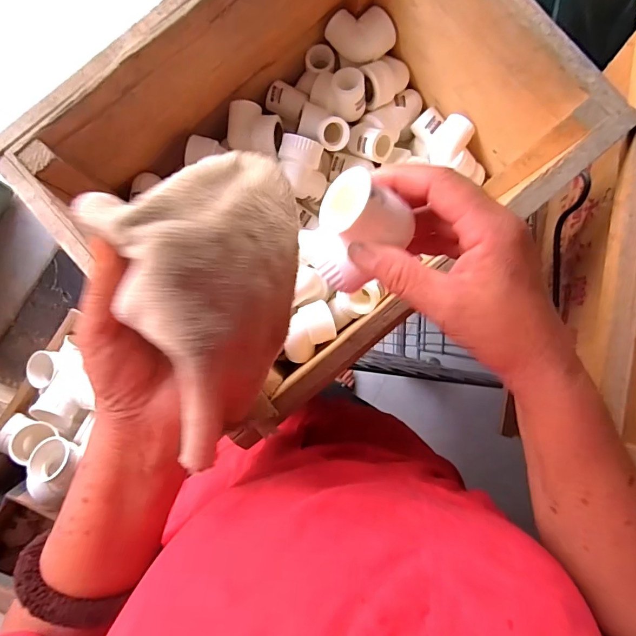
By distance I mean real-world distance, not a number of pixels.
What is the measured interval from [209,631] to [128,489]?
3.63 inches

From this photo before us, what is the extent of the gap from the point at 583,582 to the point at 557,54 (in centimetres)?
37.6

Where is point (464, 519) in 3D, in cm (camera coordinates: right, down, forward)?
(8.8, 12.2, 24.7)

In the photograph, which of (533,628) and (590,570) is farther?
(590,570)

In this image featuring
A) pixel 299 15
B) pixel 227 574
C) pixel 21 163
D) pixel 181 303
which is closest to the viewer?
pixel 181 303

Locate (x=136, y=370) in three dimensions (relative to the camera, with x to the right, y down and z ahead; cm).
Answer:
(-9.9, 2.9, 22.4)

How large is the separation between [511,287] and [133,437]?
0.219m

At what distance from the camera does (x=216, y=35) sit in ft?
1.183

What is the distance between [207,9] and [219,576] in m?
0.405

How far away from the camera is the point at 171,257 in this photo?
18.3cm

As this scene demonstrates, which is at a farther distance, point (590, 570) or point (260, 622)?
point (590, 570)

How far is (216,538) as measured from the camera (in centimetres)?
22.6

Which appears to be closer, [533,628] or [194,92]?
[533,628]

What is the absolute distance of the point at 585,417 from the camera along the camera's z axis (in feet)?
0.692

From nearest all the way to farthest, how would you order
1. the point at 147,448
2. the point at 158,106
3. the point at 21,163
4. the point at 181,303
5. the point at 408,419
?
the point at 181,303
the point at 147,448
the point at 21,163
the point at 158,106
the point at 408,419

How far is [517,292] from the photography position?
199mm

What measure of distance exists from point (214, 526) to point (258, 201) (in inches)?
7.38

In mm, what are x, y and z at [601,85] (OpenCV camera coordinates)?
(223, -183, 323)

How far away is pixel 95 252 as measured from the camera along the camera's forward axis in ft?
0.641

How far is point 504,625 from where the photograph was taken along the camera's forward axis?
18.8 cm

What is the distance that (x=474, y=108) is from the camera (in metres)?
0.440

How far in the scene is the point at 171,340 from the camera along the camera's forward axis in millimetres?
187

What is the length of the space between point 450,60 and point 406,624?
0.469 metres
